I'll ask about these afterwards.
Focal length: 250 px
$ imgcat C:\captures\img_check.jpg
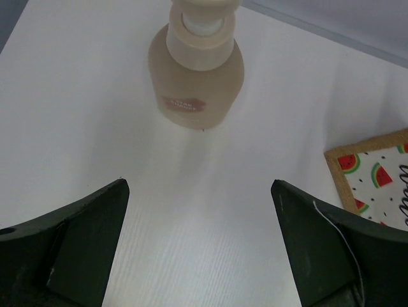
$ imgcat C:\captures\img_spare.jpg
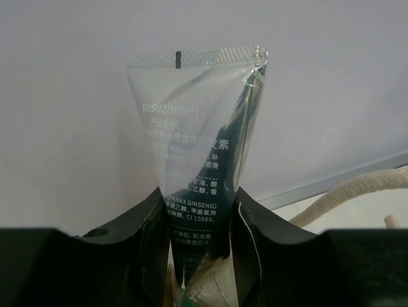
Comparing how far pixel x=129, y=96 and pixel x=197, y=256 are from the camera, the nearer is pixel x=197, y=256.
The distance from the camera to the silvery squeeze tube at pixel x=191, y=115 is 3.6 in.
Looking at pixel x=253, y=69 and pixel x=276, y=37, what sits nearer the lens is pixel x=253, y=69.
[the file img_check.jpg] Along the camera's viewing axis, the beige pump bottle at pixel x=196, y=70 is 6.8 in out.
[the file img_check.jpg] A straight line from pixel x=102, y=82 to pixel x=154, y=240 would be 7.9 in long.
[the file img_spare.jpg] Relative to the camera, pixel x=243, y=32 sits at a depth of 7.2 in.
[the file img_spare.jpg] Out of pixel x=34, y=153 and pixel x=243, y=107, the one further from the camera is pixel x=34, y=153.
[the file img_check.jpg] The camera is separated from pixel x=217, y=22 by 5.3 in.
